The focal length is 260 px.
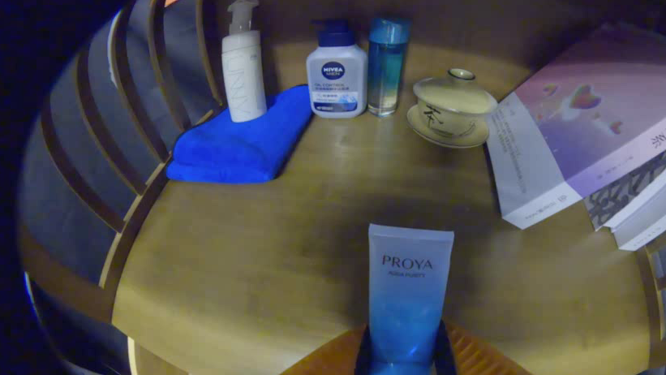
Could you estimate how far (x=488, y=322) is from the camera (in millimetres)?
123

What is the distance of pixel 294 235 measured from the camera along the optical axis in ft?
0.63

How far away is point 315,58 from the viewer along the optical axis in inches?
8.76

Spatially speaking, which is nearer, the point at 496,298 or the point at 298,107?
the point at 496,298

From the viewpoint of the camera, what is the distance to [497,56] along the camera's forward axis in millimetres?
199

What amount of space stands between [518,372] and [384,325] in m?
0.07

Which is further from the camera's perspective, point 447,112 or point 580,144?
point 447,112

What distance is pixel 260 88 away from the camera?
272mm

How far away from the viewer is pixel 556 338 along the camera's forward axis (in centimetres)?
9.9

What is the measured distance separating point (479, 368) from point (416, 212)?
0.14 m

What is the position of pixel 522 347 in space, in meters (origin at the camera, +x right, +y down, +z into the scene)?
(0.116, 0.119, 0.104)

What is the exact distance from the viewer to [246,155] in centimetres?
23.2

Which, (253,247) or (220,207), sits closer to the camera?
(253,247)

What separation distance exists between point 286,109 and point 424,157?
0.17m

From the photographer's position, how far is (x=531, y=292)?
0.426 ft

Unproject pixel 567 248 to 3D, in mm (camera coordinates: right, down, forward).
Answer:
(192, 53, 146)

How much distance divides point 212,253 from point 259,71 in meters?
0.21
